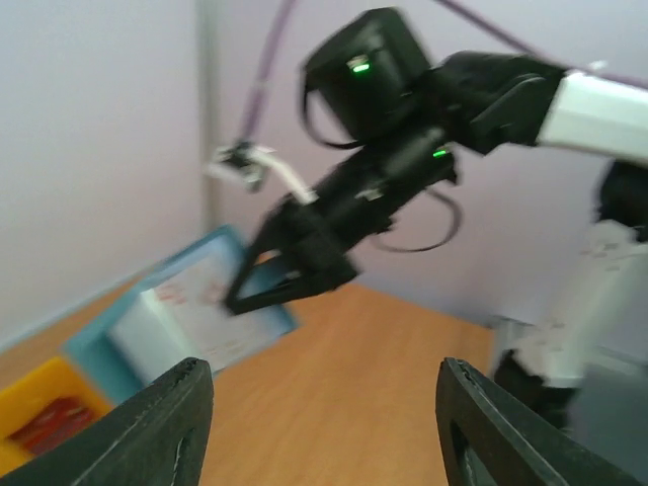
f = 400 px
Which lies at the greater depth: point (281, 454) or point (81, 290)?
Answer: Point (81, 290).
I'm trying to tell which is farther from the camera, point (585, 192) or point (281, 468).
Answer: Point (585, 192).
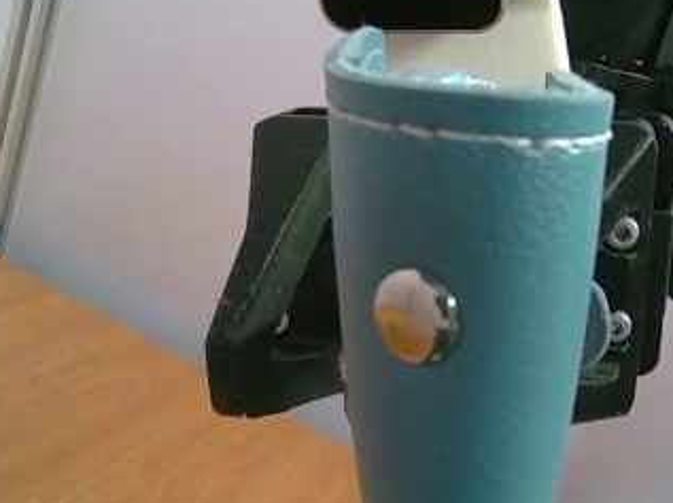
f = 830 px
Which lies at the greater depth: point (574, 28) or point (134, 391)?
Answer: Point (134, 391).
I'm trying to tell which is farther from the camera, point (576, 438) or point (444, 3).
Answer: Point (576, 438).
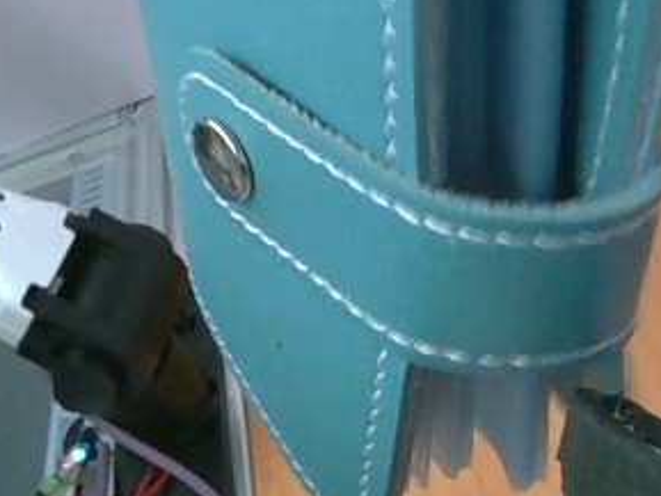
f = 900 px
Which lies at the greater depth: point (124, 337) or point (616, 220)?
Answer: Point (124, 337).
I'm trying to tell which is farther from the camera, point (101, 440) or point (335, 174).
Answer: Point (101, 440).
